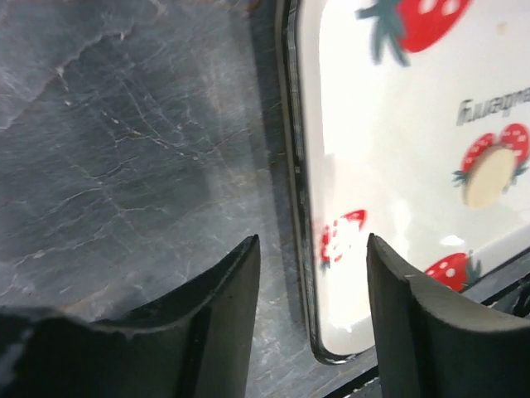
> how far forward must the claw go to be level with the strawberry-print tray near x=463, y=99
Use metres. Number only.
0.106
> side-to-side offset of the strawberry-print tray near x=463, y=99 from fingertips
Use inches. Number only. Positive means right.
+3.6
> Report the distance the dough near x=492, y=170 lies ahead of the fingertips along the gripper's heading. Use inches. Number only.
4.2
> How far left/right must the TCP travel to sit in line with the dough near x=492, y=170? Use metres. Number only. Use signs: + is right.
+0.132
